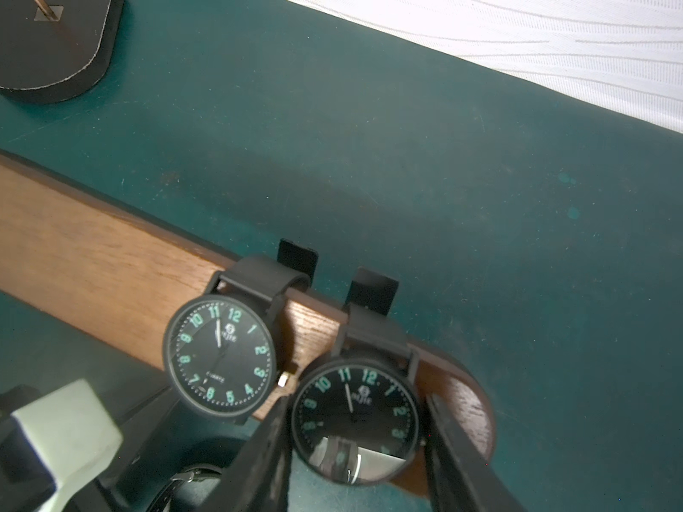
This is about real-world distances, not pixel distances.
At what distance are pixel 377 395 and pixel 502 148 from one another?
1.165ft

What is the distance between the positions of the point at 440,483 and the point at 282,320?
6.6cm

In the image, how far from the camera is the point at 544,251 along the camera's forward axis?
298 millimetres

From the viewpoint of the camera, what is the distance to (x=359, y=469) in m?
0.089

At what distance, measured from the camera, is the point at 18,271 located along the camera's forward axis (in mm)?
116

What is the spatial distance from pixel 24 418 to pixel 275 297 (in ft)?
0.317

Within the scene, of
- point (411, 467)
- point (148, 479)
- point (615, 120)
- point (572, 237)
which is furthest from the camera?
point (615, 120)

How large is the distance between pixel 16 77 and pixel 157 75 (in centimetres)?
13.1

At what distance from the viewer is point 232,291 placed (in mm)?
101

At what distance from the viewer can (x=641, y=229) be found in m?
0.313

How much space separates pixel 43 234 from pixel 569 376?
372 millimetres

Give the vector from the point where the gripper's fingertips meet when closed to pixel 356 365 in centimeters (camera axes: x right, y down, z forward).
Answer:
(0.0, -1.9, -1.1)

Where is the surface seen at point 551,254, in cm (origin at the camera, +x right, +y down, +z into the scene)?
(22.5, -0.2, 29.8)

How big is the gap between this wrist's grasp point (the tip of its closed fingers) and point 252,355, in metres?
0.039

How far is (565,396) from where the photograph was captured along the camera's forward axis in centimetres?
25.2

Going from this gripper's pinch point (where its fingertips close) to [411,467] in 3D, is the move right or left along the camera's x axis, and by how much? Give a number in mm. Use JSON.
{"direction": "right", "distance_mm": 20}

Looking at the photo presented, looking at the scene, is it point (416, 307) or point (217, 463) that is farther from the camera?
point (416, 307)

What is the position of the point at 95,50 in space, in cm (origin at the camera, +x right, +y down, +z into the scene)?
(-27.9, -21.8, 33.4)

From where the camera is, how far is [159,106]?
337mm

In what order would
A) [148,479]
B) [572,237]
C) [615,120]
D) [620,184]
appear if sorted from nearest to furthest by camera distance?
[148,479] < [572,237] < [620,184] < [615,120]

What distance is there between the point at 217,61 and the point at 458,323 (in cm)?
40.5

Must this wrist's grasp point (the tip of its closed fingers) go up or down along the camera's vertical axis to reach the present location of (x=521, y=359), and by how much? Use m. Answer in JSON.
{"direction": "down", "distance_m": 0.041}

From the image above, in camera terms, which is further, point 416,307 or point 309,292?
point 416,307

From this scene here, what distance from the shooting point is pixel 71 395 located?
11.9 centimetres

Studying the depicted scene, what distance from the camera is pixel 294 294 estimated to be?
0.108m

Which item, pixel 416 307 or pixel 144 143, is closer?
pixel 416 307

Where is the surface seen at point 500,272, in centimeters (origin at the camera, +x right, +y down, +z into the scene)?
(16.4, 1.5, 28.8)
